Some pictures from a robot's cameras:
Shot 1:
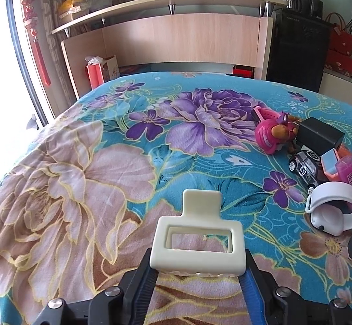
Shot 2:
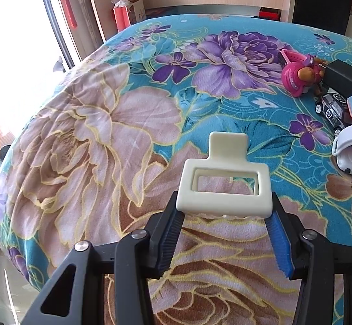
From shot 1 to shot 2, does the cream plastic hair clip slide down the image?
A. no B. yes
A.
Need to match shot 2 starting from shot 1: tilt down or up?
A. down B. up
A.
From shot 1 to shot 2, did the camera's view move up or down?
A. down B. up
A.
